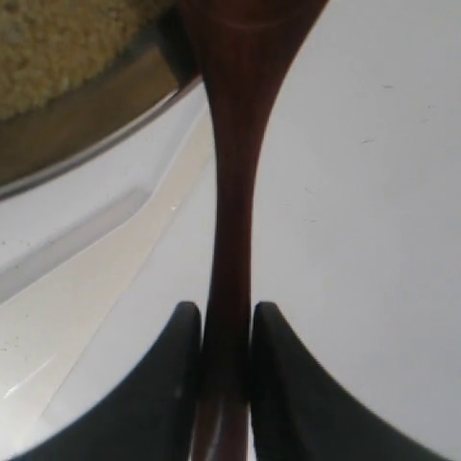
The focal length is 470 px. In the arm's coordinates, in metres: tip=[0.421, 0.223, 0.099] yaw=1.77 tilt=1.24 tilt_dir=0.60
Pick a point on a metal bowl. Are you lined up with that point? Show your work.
Metal bowl: pixel (48, 158)
Going straight down, the gripper lands: left of the picture
Error right in the picture ≈ 0.004 m
Error up in the picture ≈ 0.039 m
Picture right, in the arm's axes = (cos(yaw), sin(yaw)) = (cos(1.77), sin(1.77)) = (-0.198, 0.980)
Picture up, in the arm's axes = (-sin(yaw), cos(yaw)) = (-0.980, -0.198)
Move = error right × picture right + error up × picture up = 0.004 × (-0.198, 0.980) + 0.039 × (-0.980, -0.198) = (-0.039, -0.004) m
New position = tip + move = (0.421, 0.223) + (-0.039, -0.004) = (0.382, 0.219) m
Length of the move = √((-0.039)² + (-0.004)²) = 0.039 m
Lined up (within 0.02 m)? 0.039 ≥ 0.02, so no
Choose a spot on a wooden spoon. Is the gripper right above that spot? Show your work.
Wooden spoon: pixel (233, 211)
Going straight down, the gripper lands: left of the picture
Error right in the picture ≈ 0.022 m
Error up in the picture ≈ 0.018 m
Picture right, in the arm's axes = (cos(yaw), sin(yaw)) = (cos(1.77), sin(1.77)) = (-0.198, 0.980)
Picture up, in the arm's axes = (-sin(yaw), cos(yaw)) = (-0.980, -0.198)
Move = error right × picture right + error up × picture up = 0.022 × (-0.198, 0.980) + 0.018 × (-0.980, -0.198) = (-0.022, 0.018) m
New position = tip + move = (0.421, 0.223) + (-0.022, 0.018) = (0.399, 0.241) m
Length of the move = √((-0.022)² + 0.018²) = 0.028 m
Lined up (within 0.02 m)? 0.028 ≥ 0.02, so no
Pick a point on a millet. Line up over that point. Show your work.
Millet: pixel (10, 47)
Going straight down, the gripper lands: left of the picture
Error right in the picture ≈ 0.013 m
Error up in the picture ≈ 0.050 m
Picture right, in the arm's axes = (cos(yaw), sin(yaw)) = (cos(1.77), sin(1.77)) = (-0.198, 0.980)
Picture up, in the arm's axes = (-sin(yaw), cos(yaw)) = (-0.980, -0.198)
Move = error right × picture right + error up × picture up = 0.013 × (-0.198, 0.980) + 0.050 × (-0.980, -0.198) = (-0.052, 0.003) m
New position = tip + move = (0.421, 0.223) + (-0.052, 0.003) = (0.369, 0.226) m
Length of the move = √((-0.052)² + 0.003²) = 0.052 m
Already lined up (within 0.02 m)? 0.052 ≥ 0.02, so no
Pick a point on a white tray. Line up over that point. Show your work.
White tray: pixel (403, 191)
Going straight down, the gripper lands: left of the picture
Error right in the picture ≈ 0.167 m
Error up in the picture ≈ -0.259 m
Picture right, in the arm's axes = (cos(yaw), sin(yaw)) = (cos(1.77), sin(1.77)) = (-0.198, 0.980)
Picture up, in the arm's axes = (-sin(yaw), cos(yaw)) = (-0.980, -0.198)
Move = error right × picture right + error up × picture up = 0.167 × (-0.198, 0.980) + (-0.259) × (-0.980, -0.198) = (0.221, 0.215) m
New position = tip + move = (0.421, 0.223) + (0.221, 0.215) = (0.642, 0.438) m
Length of the move = √(0.221² + 0.215²) = 0.308 m
Already lined up (within 0.02 m)? 0.308 ≥ 0.02, so no
